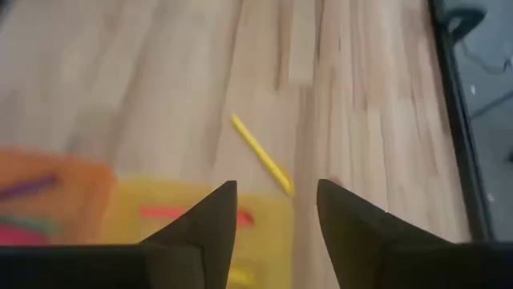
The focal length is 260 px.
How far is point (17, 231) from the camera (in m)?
0.280
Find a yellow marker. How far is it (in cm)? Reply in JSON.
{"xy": [284, 180], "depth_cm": 34.9}
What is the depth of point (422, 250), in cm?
5.1
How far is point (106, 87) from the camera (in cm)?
36.0
